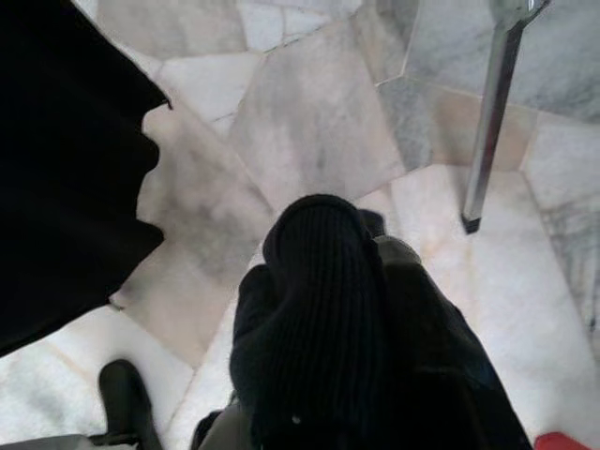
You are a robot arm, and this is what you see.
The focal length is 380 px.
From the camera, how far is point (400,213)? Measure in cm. 63.9 centimetres, roughly.
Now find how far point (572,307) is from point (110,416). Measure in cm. Straight line: 76.5 centimetres.
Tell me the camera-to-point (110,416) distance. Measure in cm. Roughly 57.6 centimetres.
